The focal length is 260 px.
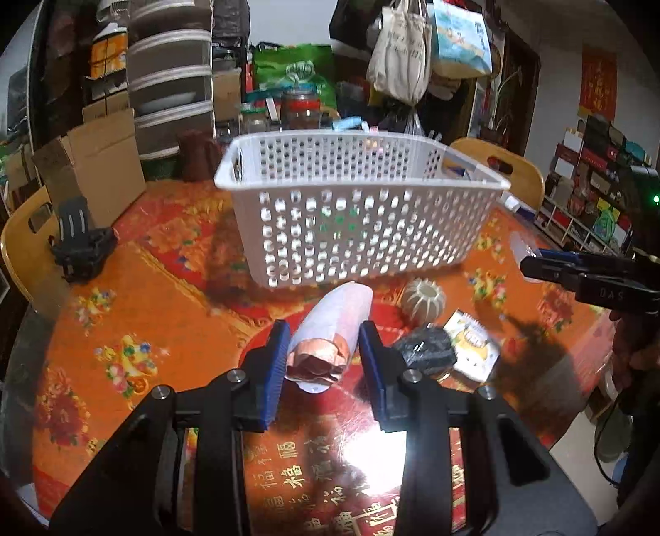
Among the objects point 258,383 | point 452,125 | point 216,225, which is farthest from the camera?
point 452,125

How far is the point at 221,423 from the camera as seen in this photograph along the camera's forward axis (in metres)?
0.053

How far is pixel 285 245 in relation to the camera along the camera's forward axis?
0.210 meters

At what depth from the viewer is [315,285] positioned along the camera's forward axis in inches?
10.67

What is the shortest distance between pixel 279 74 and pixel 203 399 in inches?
47.71

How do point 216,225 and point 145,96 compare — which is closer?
point 216,225

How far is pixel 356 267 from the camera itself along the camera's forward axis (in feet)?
0.830

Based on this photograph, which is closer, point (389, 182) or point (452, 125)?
point (389, 182)

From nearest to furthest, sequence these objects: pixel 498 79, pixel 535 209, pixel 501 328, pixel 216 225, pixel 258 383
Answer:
pixel 258 383 → pixel 501 328 → pixel 216 225 → pixel 535 209 → pixel 498 79

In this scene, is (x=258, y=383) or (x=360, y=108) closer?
(x=258, y=383)

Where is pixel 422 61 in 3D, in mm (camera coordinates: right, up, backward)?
(344, 743, -656)

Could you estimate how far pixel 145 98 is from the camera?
0.394m

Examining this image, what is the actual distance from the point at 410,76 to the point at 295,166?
2.424 feet

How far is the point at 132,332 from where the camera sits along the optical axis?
19.7 centimetres

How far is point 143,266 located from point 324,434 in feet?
0.967

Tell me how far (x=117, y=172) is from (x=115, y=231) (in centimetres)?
12.0

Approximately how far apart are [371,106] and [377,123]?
0.443 ft

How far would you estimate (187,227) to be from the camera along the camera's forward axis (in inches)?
13.57

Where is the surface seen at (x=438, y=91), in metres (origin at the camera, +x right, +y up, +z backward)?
(0.463, 0.735, -0.811)

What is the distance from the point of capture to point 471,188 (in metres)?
0.210

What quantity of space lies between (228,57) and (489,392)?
1.124 meters

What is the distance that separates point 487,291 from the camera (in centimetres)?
27.6

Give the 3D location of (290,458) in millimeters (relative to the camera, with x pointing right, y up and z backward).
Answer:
(-26, -132, -139)
